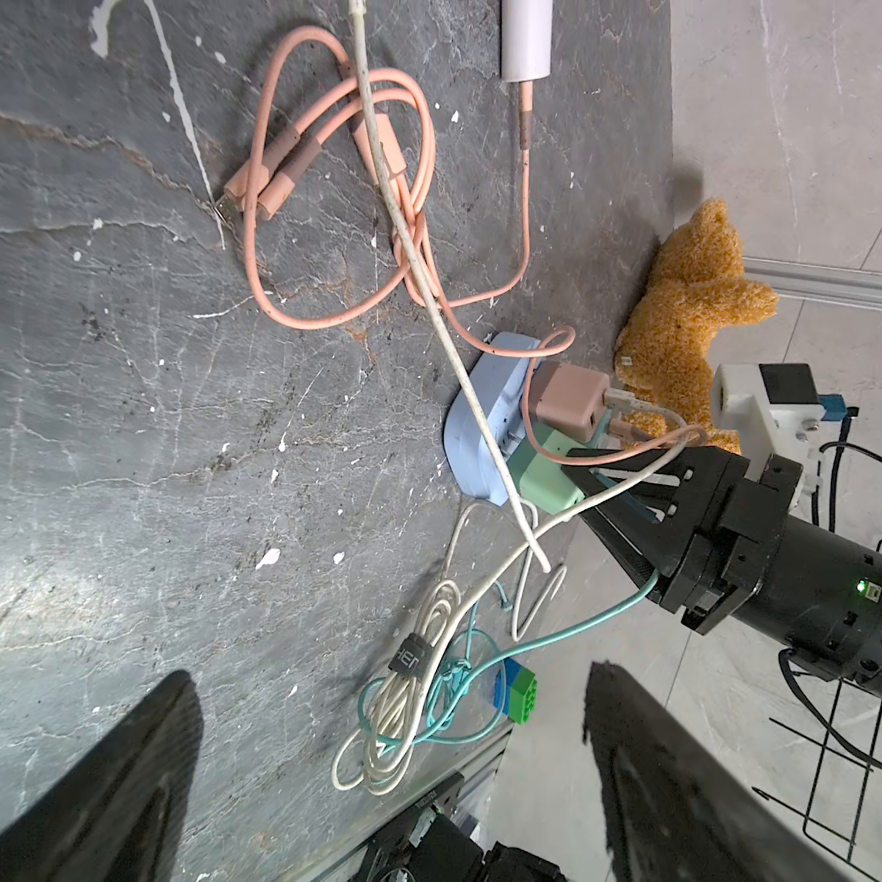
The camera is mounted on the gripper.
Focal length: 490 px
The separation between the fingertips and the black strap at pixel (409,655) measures 0.26 m.
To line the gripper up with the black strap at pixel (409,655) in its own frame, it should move 0.01 m to the right and 0.19 m down.
